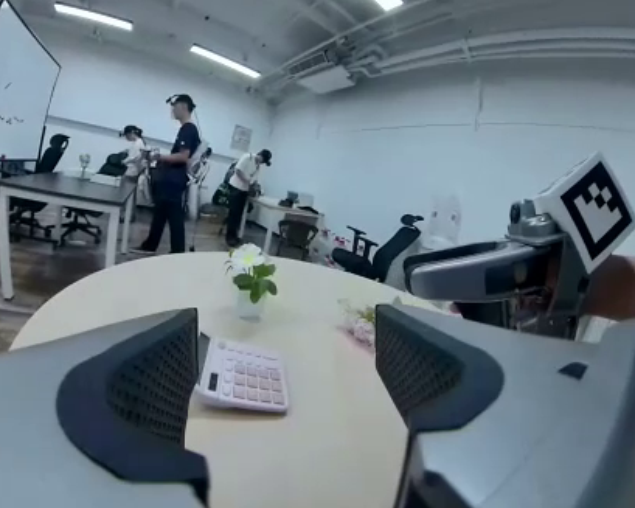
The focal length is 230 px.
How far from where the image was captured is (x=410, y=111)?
111.10 inches

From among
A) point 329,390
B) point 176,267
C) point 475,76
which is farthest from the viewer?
point 475,76

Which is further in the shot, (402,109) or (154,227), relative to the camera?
(402,109)

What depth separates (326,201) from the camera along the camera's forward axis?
3.971m

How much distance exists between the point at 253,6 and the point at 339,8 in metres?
1.309

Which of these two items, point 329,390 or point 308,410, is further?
point 329,390

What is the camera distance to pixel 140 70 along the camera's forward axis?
285.9 centimetres

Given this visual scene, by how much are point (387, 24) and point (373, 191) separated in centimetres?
242.3

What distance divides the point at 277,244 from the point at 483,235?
115.85 inches

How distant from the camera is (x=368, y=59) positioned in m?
2.486

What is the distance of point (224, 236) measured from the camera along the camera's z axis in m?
3.943

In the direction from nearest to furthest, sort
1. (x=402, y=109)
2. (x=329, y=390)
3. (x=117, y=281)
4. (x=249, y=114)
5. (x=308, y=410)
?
(x=308, y=410) < (x=329, y=390) < (x=117, y=281) < (x=402, y=109) < (x=249, y=114)

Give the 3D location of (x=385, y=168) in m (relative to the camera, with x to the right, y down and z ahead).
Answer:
(1.005, -1.187, 3.183)

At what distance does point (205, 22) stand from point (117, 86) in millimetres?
2154

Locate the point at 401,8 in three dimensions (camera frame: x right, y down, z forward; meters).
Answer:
(0.964, -2.378, 1.525)

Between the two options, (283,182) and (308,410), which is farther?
(283,182)

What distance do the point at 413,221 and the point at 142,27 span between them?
5468 millimetres

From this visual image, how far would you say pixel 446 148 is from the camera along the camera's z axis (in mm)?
2560

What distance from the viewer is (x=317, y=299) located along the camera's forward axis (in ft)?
2.234

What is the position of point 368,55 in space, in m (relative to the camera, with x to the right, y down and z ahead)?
(0.810, -2.691, 2.515)

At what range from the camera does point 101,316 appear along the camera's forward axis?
13.12 inches

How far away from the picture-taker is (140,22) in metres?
2.052

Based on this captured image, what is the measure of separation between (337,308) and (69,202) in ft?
4.959
